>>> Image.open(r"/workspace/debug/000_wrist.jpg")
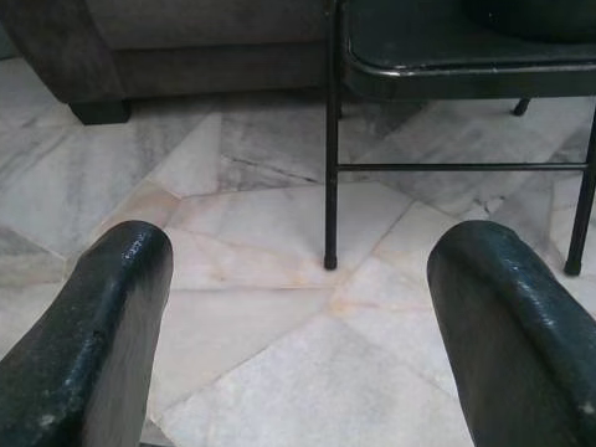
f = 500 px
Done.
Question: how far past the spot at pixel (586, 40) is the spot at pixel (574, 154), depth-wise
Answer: 442 millimetres

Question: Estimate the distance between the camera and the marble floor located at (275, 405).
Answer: 738 millimetres

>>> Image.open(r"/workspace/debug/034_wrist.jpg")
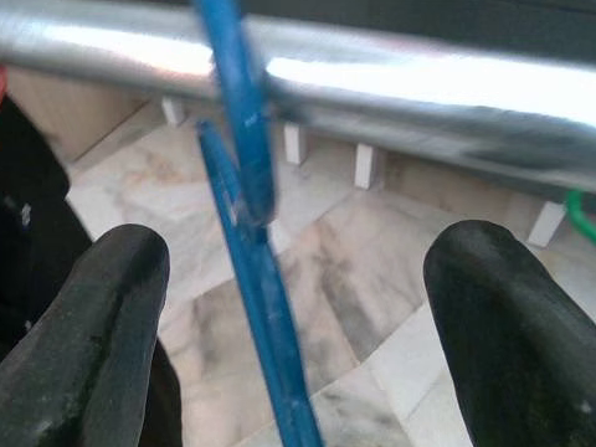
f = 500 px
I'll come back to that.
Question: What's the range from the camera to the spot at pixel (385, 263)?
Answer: 1061 millimetres

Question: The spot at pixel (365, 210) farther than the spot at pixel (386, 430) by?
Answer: 315 millimetres

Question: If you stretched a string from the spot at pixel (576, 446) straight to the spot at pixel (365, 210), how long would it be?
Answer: 1106 millimetres

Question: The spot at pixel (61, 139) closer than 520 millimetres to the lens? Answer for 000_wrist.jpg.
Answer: No

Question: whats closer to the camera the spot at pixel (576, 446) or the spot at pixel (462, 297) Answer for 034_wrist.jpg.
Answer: The spot at pixel (576, 446)

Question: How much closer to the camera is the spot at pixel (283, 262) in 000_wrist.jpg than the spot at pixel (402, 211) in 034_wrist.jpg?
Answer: 256 millimetres

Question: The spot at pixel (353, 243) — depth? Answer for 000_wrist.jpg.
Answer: 915 millimetres

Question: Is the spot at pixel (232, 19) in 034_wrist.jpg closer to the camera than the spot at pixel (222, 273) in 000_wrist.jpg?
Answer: Yes

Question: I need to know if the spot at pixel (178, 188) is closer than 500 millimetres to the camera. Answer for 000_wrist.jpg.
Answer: No

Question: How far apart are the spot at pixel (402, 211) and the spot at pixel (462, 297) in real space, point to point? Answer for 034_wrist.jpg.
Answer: 1083 millimetres

